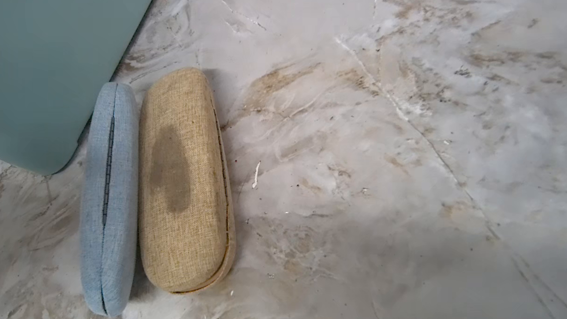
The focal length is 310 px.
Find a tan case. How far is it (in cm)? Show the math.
Location: (182, 185)
Edge pixels: (174, 71), (191, 291)
Size in the image = √((191 − 174)² + (291 − 71)²) = 221 px
Actual size ≈ 15.4 cm
Distance = focal length × actual size ÷ size in the image = 310 × 15.4 ÷ 221 = 21.6 cm
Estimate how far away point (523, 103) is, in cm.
17.9
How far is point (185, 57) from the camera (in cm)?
29.4
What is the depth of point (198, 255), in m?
0.187
